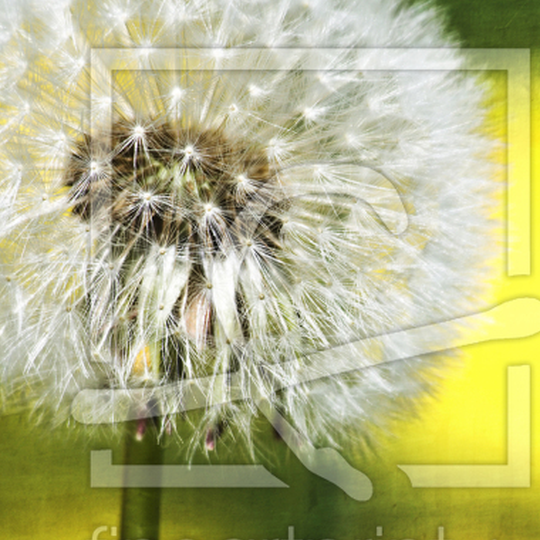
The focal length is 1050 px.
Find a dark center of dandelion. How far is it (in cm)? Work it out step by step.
Pixel: (174, 189)
Edges: (66, 169), (279, 206)
Span in pixels = √((279 − 66)² + (206 − 169)²) = 216 px
Physical span ≈ 1.5 cm
Distance from the camera = focal length × physical span ÷ span in pixels = 1050 × 1.5 ÷ 216 = 7.3 cm
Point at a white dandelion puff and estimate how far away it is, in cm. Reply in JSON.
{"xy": [181, 178], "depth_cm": 7.4}
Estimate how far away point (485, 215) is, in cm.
8.0
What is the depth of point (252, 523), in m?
0.082
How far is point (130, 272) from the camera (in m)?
0.074
